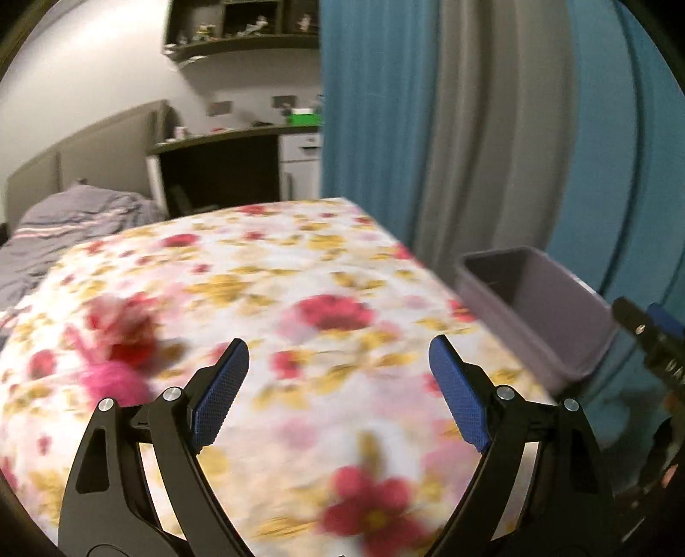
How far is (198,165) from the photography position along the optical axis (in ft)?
4.31

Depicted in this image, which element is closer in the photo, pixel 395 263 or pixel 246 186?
pixel 395 263

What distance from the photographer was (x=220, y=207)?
4.792 feet

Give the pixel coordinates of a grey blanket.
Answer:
[64,226]

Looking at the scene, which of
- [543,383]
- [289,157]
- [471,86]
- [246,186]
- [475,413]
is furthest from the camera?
[246,186]

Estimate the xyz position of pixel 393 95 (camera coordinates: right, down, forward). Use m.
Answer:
(0.148, -0.482, 0.579)

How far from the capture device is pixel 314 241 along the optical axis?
0.43 m

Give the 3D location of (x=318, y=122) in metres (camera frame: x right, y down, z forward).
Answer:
(-0.125, -0.922, 1.408)

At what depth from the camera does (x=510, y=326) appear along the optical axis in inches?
9.17

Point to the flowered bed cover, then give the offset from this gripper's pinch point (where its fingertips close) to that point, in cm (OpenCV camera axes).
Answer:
[266, 274], offset (-10.1, -3.3, 22.1)

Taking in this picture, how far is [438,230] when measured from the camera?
538 millimetres

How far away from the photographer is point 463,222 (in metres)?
0.49

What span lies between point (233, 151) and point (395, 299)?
1.38 metres

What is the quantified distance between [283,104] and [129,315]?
1815 mm

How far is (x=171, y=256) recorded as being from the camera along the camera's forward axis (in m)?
0.38

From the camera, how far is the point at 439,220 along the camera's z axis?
0.53m

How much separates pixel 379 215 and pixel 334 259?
1.529 feet

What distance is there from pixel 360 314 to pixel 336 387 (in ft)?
0.33

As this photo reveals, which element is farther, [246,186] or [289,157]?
[246,186]
